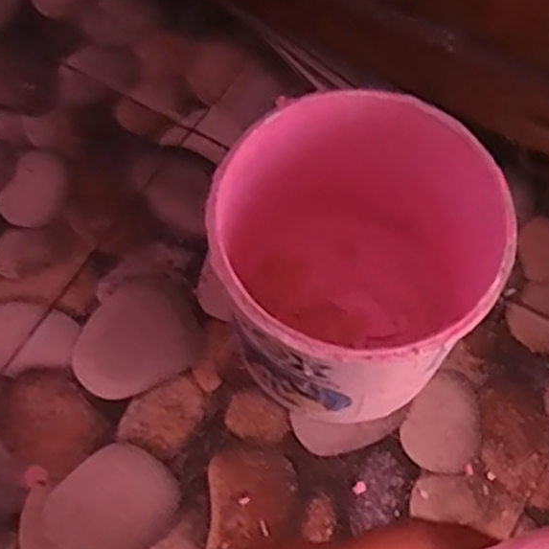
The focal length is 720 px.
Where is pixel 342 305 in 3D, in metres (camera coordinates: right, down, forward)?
(0.056, 0.025, 0.590)

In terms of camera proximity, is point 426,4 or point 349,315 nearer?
point 426,4

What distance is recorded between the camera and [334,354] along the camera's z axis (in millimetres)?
393

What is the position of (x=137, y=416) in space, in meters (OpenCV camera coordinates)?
(-0.106, 0.110, 0.567)

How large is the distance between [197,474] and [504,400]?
0.245m

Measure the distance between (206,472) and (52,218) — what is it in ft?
0.847

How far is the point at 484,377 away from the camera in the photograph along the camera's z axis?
573 mm

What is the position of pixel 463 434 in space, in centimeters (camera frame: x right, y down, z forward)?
(14.7, 12.4, 55.8)

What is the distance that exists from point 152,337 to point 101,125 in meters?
0.213

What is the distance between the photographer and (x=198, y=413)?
564 mm

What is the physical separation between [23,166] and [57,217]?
0.210 ft

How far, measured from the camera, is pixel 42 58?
0.710 m

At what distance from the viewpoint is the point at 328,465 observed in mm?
553

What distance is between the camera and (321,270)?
604 millimetres

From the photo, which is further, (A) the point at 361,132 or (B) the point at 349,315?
(B) the point at 349,315

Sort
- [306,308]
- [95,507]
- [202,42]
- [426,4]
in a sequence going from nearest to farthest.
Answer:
[426,4]
[95,507]
[306,308]
[202,42]

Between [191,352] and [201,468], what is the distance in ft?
0.304

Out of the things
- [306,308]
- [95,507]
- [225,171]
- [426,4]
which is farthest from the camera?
[306,308]

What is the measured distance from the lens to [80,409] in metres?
0.574

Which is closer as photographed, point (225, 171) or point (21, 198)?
point (225, 171)

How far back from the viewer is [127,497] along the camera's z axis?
0.545 meters

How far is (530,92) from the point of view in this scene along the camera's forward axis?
501mm

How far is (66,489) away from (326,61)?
0.406 meters
